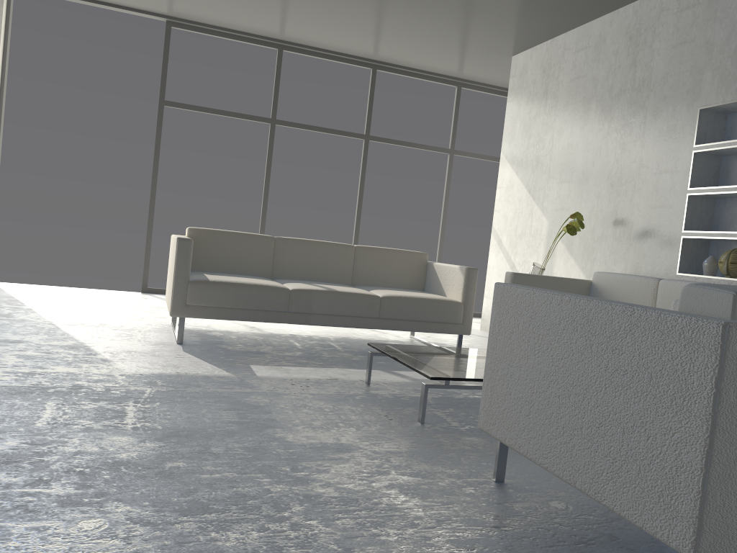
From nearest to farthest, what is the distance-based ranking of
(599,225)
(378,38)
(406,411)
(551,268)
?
(406,411), (599,225), (551,268), (378,38)

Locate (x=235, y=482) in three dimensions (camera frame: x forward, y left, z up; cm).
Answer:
(169, 35, -54)

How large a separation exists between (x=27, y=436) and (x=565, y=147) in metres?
4.22

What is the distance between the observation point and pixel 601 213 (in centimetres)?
447

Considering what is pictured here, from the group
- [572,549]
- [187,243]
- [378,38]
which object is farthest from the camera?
[378,38]

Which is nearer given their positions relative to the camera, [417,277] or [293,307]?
[293,307]

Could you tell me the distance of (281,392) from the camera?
2.71 meters

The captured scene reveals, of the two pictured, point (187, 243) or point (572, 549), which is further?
point (187, 243)

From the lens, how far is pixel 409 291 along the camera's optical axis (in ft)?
13.9

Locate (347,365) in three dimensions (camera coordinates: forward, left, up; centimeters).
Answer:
(347, 12, -48)

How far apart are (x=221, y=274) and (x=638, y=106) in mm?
2927

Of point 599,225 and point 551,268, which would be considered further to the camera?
point 551,268

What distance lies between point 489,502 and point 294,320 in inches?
85.8

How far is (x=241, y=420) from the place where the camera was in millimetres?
2251

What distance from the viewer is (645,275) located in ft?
13.2

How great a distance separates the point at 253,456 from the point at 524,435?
791 mm

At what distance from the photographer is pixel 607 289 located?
3990 mm

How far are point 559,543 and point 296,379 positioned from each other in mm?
1661

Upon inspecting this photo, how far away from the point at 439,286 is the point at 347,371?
4.47 feet

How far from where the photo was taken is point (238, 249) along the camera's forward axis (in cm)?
419

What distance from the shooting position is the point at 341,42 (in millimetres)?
5923

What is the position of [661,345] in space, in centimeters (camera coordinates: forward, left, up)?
(126, -58, -14)

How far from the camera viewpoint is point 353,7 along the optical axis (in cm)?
501
